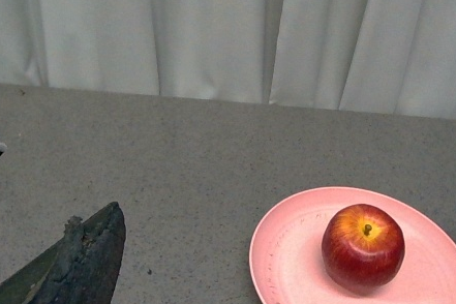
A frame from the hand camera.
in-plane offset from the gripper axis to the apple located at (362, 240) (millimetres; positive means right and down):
[90, 202]
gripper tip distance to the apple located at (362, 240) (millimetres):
302
